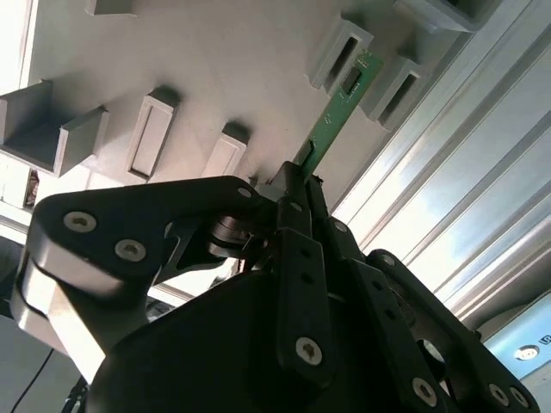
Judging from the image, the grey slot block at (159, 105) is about 6 cm long.
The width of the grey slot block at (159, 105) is 2 cm.
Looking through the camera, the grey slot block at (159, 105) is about 20 cm away.
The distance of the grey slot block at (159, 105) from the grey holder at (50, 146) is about 7 cm.
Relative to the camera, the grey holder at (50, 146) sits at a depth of 20 cm.
